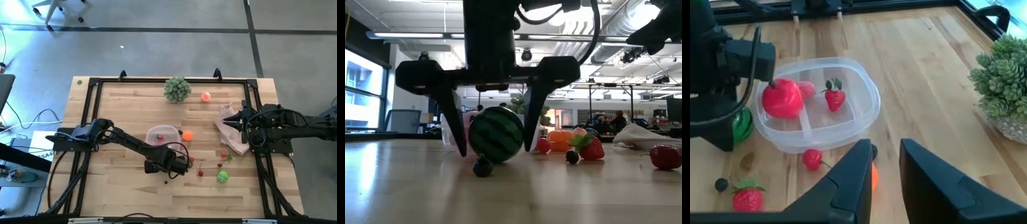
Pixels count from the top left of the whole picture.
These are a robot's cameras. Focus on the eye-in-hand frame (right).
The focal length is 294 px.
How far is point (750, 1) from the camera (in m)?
0.715
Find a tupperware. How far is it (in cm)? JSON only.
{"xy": [819, 105], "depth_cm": 46.5}
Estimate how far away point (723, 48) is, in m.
0.320
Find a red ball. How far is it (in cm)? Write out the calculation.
Location: (781, 99)
Opposite edges: (761, 99), (802, 99)
Size in the image = 802 - 761 = 41 px
Real size ~ 5.7 cm
Distance from the camera = focal length * real size / size in the image = 294 * 5.7 / 41 = 40.9 cm
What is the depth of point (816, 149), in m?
0.379
